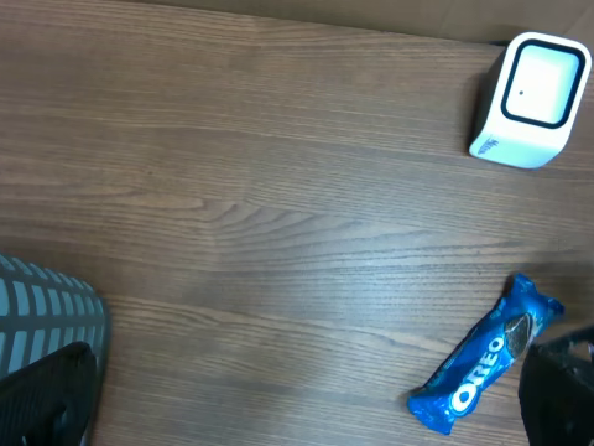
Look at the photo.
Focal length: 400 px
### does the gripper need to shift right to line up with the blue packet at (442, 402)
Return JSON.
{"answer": true}

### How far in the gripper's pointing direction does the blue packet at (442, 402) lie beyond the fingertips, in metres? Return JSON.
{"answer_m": 0.21}

